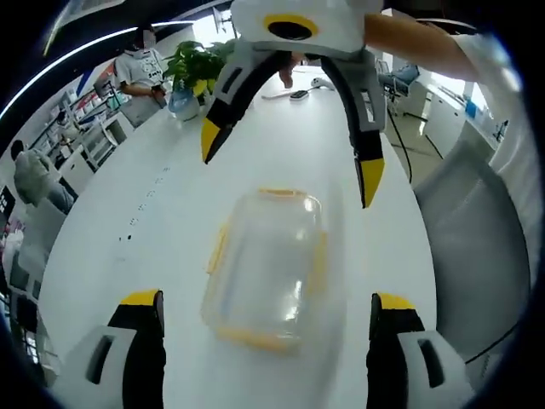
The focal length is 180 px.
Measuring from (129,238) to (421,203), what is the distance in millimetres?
632

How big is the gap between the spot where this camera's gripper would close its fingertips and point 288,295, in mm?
113

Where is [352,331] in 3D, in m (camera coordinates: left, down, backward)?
(-0.105, 0.153, -0.173)

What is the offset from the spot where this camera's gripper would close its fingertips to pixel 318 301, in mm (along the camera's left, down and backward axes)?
(-66, 66, -82)

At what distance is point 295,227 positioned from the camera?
27.8 centimetres

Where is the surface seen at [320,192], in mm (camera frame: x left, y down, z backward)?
(-92, -33, -314)

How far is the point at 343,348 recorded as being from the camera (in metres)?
0.16

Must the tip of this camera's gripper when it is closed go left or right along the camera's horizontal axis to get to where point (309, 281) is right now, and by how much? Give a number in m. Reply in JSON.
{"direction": "right", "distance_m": 0.056}

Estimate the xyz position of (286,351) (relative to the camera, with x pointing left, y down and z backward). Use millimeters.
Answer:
(-21, 172, -171)

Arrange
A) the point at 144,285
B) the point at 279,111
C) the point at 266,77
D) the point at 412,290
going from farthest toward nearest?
1. the point at 279,111
2. the point at 144,285
3. the point at 412,290
4. the point at 266,77

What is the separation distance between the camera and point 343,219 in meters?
0.28

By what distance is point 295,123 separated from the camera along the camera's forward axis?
486 mm

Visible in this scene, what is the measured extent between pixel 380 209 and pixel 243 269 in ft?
0.83

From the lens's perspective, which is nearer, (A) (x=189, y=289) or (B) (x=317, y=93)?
(A) (x=189, y=289)

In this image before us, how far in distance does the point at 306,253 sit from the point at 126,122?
3.20 meters

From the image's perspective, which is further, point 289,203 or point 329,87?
point 329,87

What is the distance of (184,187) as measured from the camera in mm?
367

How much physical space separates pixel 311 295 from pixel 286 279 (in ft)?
0.13

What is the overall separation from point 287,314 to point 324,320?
4.9cm

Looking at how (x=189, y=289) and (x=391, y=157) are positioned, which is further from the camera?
(x=391, y=157)

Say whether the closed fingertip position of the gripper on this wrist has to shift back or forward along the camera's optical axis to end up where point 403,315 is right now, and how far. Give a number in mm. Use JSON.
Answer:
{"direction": "back", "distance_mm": 65}

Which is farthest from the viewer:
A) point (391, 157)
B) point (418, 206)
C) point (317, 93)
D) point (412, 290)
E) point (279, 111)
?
point (317, 93)

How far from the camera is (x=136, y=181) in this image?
42.0 cm

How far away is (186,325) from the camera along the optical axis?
197mm

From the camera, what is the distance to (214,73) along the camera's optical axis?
17.22 inches

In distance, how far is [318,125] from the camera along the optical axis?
46.7cm

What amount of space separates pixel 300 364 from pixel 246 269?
152 mm
